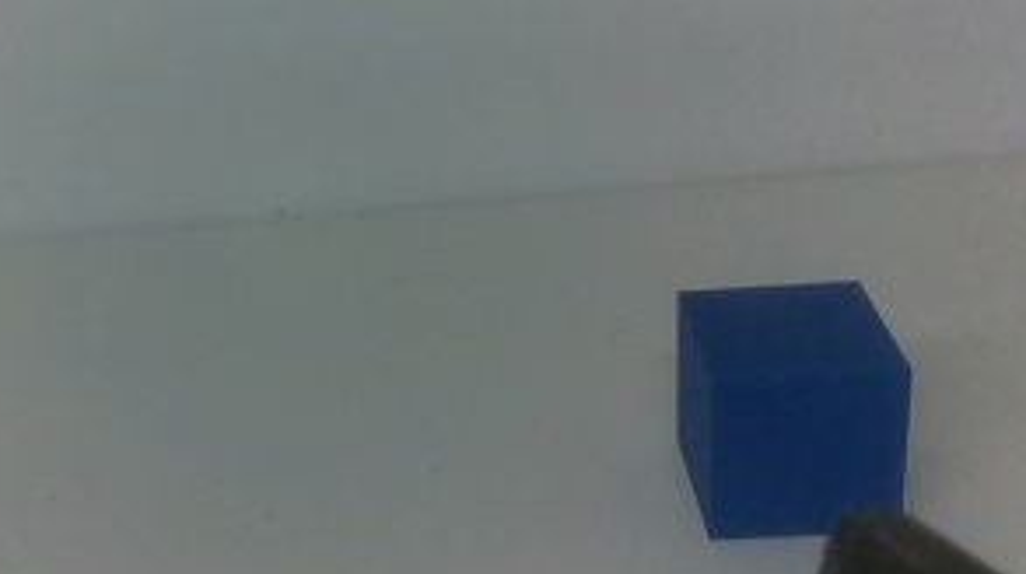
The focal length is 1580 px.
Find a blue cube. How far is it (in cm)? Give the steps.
Location: (789, 355)
Edges: (788, 284), (801, 532)
Apparent size = √((801 - 788)² + (532 - 284)²) = 248 px
True size ≈ 6.8 cm
Distance = focal length · true size / apparent size = 1580 · 6.8 / 248 = 43.3 cm
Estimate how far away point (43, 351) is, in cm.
56.0
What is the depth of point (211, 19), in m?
0.608
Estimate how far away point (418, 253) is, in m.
0.602
